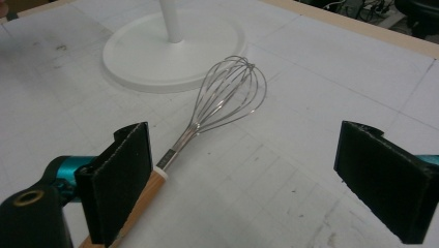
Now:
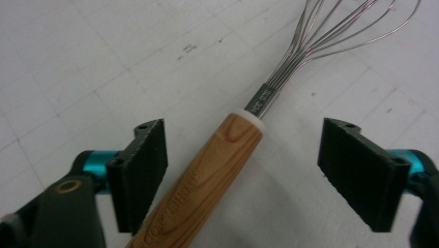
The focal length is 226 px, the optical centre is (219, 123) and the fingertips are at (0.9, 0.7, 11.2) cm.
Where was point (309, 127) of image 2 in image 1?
[203, 174]
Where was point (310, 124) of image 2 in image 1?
[204, 172]
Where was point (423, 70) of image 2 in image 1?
[280, 132]
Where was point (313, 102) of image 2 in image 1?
[208, 158]
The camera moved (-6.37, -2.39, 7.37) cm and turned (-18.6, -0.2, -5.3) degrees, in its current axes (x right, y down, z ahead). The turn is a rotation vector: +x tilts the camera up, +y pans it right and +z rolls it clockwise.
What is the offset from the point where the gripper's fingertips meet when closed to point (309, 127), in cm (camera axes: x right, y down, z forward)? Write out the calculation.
In image 1: (203, 174)
Lens distortion: small
Without the rotation = (203, 174) rotated by (18.6, 0.2, 5.3) degrees = (203, 98)
Disparity in x = 203 - 309 = -106 px
Pixels from centre = 203 - 219 = -16 px
Depth = (focal length · move right - pixels from centre · move ahead) / disparity = (226 · (-6.37) - (-16) · 7.37) / (-106) = (-1439.62 - (-117.92)) / (-106) = -1321.7 / (-106) = 12.5 cm
Right of the camera = (x - centre x) · depth / focal length = (309 - 219) · 12.5 / 226 = 5.0 cm
Down from the camera = (y - centre y) · depth / focal length = (127 - 123) · 12.5 / 226 = 0.2 cm
From the fingertips = (right, down, depth) - fingertips = (5.0, 0.2, 12.5) - (0.9, 0.7, 11.2) = (4.1, -0.5, 1.3) cm
Would closing now pinch that exact spot? maybe
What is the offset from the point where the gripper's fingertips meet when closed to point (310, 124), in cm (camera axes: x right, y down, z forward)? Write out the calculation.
In image 1: (204, 172)
Lens distortion: small
Without the rotation = (204, 172) rotated by (18.6, 0.2, 5.3) degrees = (204, 96)
Disparity in x = 204 - 310 = -106 px
Pixels from centre = 204 - 219 = -15 px
Depth = (focal length · move right - pixels from centre · move ahead) / disparity = (226 · (-6.37) - (-15) · 7.37) / (-106) = (-1439.62 - (-110.55)) / (-106) = -1329.07 / (-106) = 12.5 cm
Right of the camera = (x - centre x) · depth / focal length = (310 - 219) · 12.5 / 226 = 5.0 cm
Down from the camera = (y - centre y) · depth / focal length = (124 - 123) · 12.5 / 226 = 0.1 cm
From the fingertips = (right, down, depth) - fingertips = (5.0, 0.1, 12.5) - (0.9, 0.7, 11.2) = (4.1, -0.6, 1.3) cm
Would closing now pinch that exact spot? maybe
